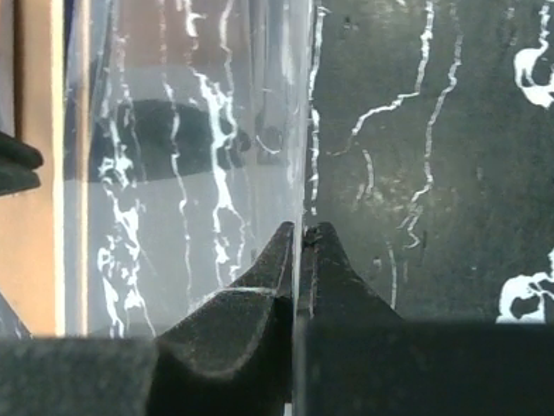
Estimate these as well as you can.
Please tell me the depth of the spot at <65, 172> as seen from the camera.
41.3 cm
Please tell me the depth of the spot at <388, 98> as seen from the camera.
20.5 cm
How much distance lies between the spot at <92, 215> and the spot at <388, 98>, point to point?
25.8 cm
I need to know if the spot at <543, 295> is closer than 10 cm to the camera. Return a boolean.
false
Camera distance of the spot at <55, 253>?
45.0 cm
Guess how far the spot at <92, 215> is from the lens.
40.6 cm
